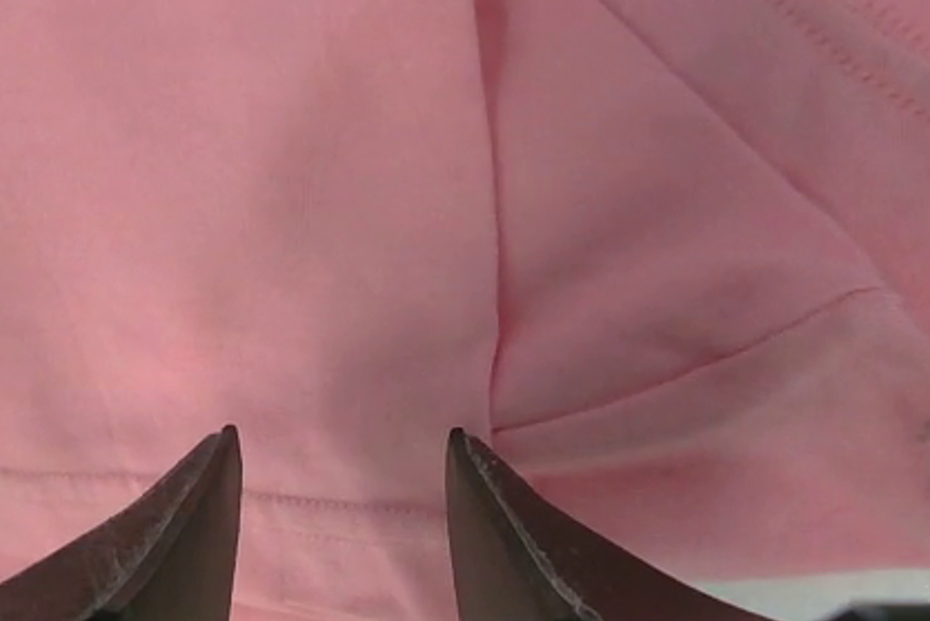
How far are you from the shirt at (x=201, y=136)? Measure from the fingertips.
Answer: Around 3 in, I'd say.
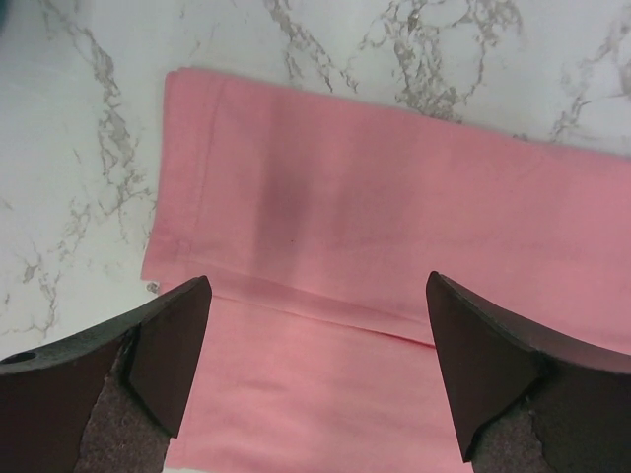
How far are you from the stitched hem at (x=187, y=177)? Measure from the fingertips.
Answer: Around 4 in, I'd say.
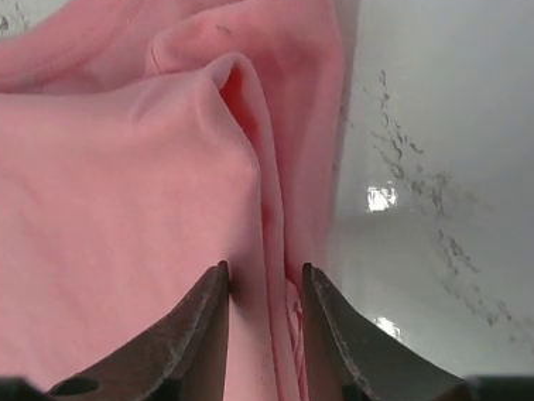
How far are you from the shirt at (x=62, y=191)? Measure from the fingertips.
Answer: Around 3 in, I'd say.
